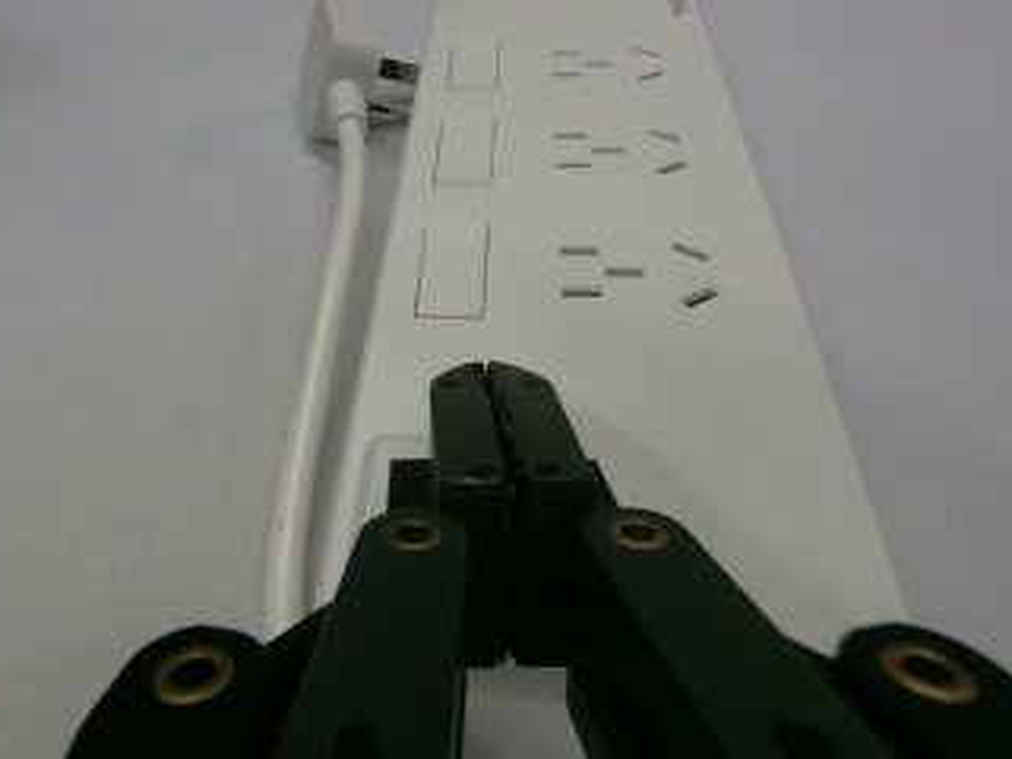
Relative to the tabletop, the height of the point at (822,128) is 0.0 cm.
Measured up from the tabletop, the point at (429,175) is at 2.5 cm.
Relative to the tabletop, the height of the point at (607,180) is 2.5 cm.
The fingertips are 3.1 cm off the tabletop.
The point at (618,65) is 2.5 cm above the tabletop.
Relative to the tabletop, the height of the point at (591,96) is 2.5 cm.
